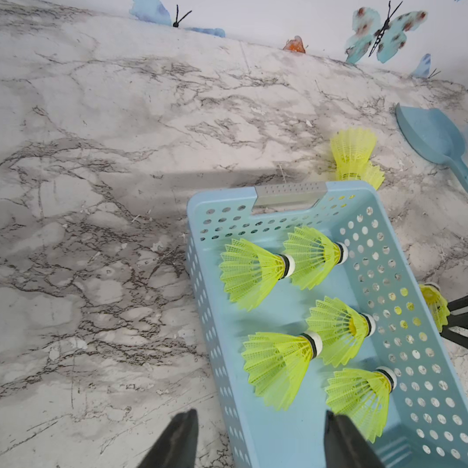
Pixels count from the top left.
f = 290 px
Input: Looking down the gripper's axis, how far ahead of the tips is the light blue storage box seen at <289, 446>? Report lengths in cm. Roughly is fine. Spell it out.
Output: eleven centimetres
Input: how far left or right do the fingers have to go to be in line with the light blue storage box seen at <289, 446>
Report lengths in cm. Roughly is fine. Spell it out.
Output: right: three centimetres
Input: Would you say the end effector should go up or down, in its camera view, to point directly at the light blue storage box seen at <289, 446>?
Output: down
